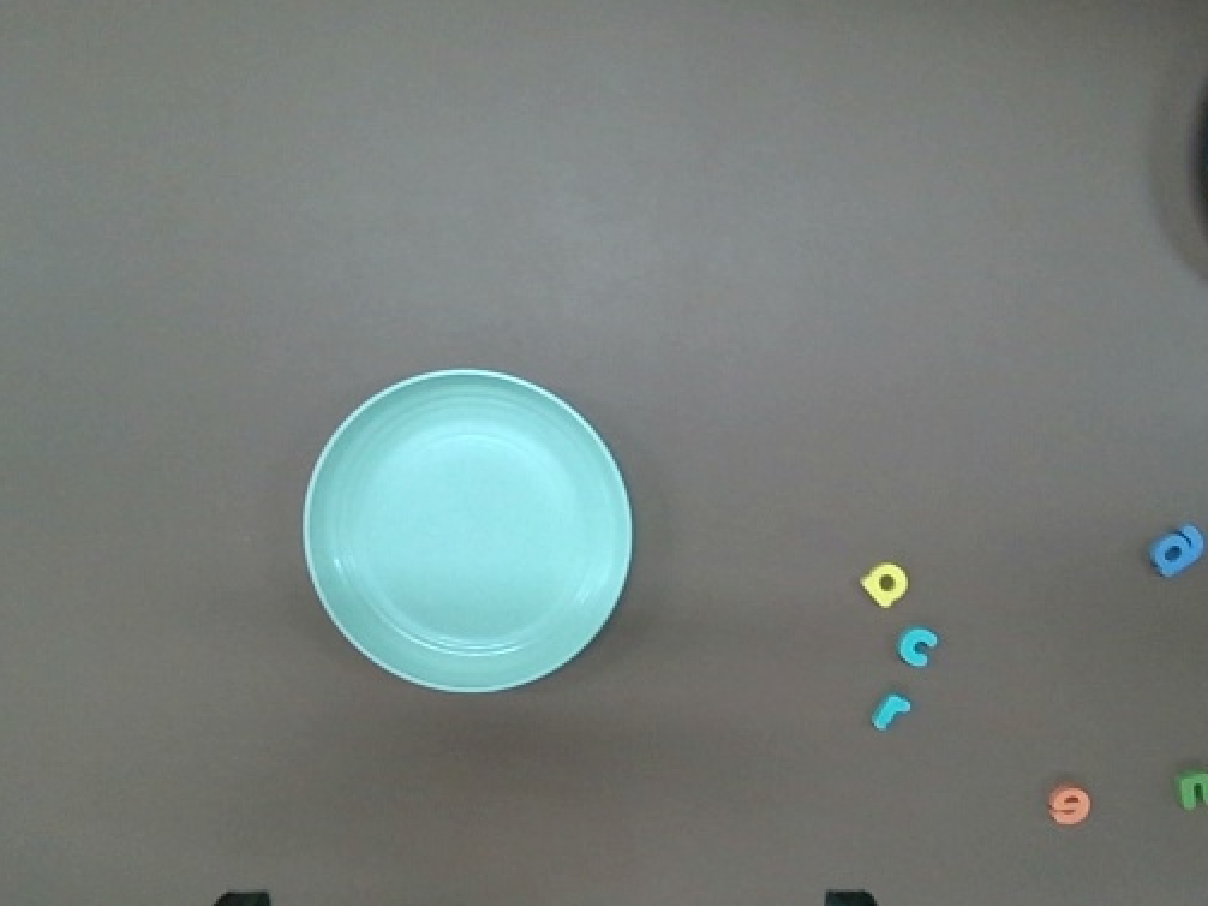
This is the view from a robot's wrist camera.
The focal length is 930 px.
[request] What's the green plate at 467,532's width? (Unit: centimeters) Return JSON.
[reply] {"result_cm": 19.9}
